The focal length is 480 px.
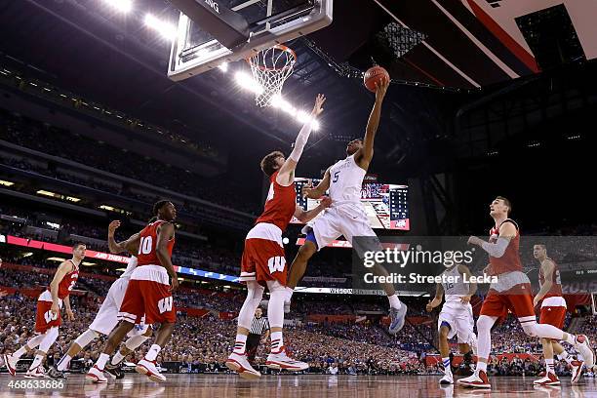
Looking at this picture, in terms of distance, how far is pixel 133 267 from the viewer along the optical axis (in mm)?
6516

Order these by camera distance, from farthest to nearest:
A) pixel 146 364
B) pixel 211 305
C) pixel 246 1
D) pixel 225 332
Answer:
pixel 211 305, pixel 225 332, pixel 246 1, pixel 146 364

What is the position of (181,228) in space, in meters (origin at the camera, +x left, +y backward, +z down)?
(8.15, -33.53, 2.08)

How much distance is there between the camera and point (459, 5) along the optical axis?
636cm

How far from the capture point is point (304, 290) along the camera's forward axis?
31.9 meters

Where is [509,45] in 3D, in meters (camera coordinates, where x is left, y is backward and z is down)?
(-3.03, -6.88, -2.20)

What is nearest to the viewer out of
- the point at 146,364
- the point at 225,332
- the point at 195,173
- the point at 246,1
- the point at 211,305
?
the point at 146,364

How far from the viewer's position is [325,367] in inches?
733

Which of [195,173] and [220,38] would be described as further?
[195,173]

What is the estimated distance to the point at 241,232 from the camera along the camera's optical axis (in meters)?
33.6

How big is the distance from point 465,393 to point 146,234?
366cm

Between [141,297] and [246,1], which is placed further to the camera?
[246,1]

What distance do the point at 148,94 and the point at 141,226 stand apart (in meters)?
8.71

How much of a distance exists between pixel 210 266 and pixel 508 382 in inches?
977

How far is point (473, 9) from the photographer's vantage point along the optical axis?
20.9 feet

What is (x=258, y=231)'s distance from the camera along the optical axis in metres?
4.56

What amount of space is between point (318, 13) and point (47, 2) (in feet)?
57.9

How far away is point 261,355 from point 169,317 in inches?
538

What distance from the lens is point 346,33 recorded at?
7.23m

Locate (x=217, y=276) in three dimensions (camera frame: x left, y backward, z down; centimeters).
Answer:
(523, -3083, 498)

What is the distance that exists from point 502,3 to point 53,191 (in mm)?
26499

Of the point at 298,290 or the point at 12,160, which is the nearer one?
the point at 12,160

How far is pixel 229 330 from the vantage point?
24234mm
